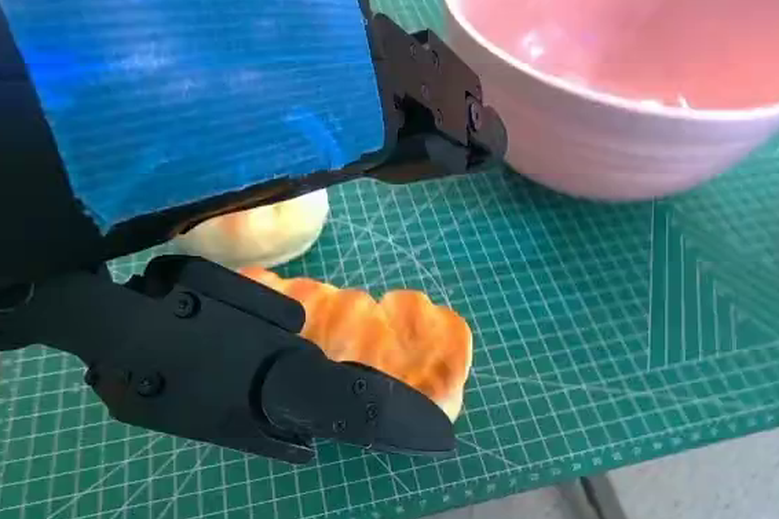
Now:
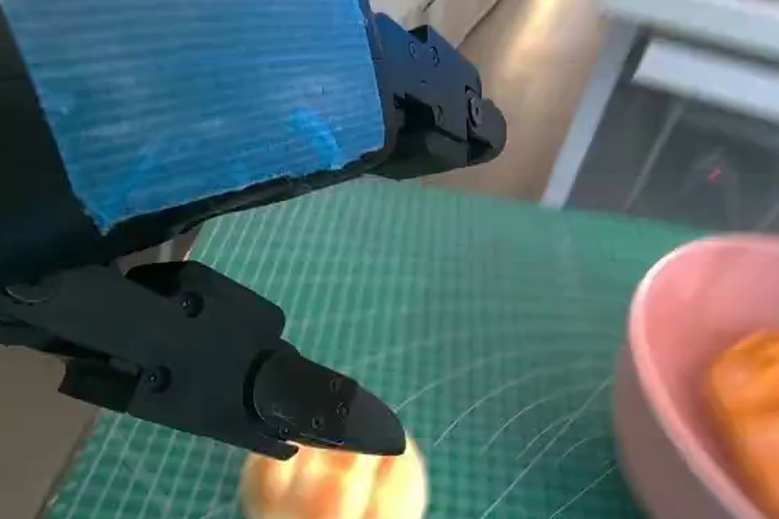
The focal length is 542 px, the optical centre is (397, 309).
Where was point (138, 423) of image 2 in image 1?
hidden
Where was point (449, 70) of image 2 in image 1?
on the gripper
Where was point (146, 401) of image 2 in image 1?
on the gripper
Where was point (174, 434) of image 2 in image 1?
hidden
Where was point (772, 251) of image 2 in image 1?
out of view
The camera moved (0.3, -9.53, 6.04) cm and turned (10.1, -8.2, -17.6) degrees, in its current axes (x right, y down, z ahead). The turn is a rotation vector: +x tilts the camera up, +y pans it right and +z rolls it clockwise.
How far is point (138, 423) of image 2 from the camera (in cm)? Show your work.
Same point in image 1: hidden, so can't triangulate
Estimated depth ~ 26.3 cm
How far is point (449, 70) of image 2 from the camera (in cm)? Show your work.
Same point in image 1: it moves with the camera, so can't triangulate
Estimated depth ~ 11.2 cm
